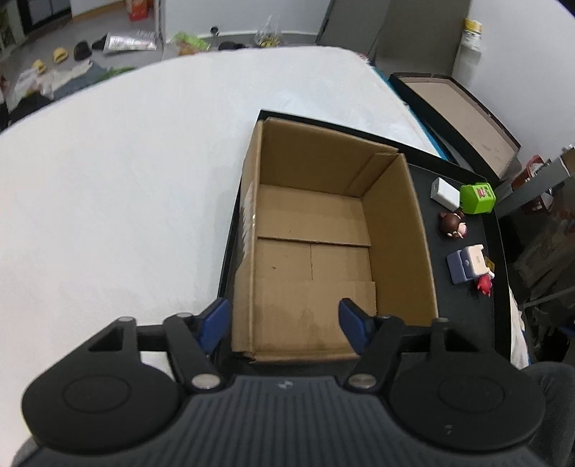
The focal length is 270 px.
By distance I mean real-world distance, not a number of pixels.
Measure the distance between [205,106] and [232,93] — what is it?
5.2 centimetres

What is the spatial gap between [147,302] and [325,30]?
1.69m

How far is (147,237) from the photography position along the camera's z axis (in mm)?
260

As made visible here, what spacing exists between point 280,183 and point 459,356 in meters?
0.25

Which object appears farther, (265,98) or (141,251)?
(265,98)

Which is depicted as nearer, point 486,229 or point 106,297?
point 106,297

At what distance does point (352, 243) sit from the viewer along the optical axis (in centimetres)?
26.8

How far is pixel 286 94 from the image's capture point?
39.3 centimetres

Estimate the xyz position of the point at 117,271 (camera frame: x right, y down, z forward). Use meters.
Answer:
(-0.175, 0.032, 0.239)

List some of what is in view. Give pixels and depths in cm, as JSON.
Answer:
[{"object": "black tray", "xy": [463, 251], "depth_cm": 28.7}, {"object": "white tabletop", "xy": [125, 179], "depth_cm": 28.1}]

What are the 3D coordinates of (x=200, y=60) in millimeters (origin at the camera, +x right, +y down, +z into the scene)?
(-158, -337, 398)

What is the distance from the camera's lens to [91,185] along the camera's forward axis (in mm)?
269

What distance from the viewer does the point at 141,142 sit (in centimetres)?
30.7

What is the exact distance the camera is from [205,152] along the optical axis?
31.8 centimetres

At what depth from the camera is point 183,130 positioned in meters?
0.33

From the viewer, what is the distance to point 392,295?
23.4 centimetres

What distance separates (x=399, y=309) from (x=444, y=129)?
0.45 metres

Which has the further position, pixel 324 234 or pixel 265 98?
pixel 265 98
